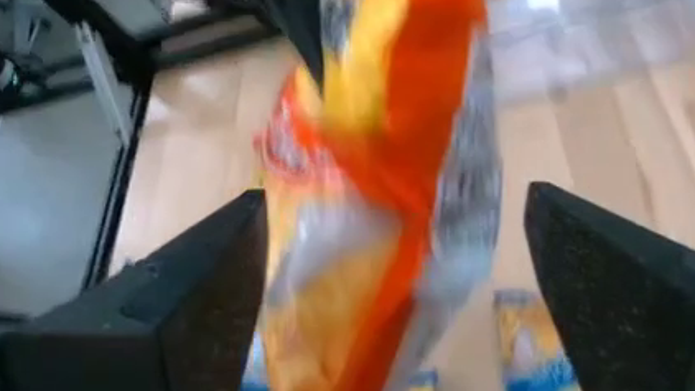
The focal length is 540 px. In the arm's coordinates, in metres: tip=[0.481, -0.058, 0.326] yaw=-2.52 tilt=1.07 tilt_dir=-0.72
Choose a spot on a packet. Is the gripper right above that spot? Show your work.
Packet: pixel (379, 160)
Where the gripper would land: (396, 217)
Offset right in the image ≈ 0.001 m
Offset up in the image ≈ 0.004 m
Image right, in the arm's axes = (cos(yaw), sin(yaw)) = (cos(-2.52), sin(-2.52)) = (-0.813, -0.582)
Image up, in the arm's axes = (-sin(yaw), cos(yaw)) = (0.582, -0.813)
Move = offset right × image right + offset up × image up = 0.001 × (-0.813, -0.582) + 0.004 × (0.582, -0.813) = (0.002, -0.004) m
Target = tip + move = (0.481, -0.058) + (0.002, -0.004) = (0.483, -0.062) m
Length of the move = √(0.002² + (-0.004)²) = 0.004 m
Lined up (within 0.02 m)? 0.004 < 0.02, so yes
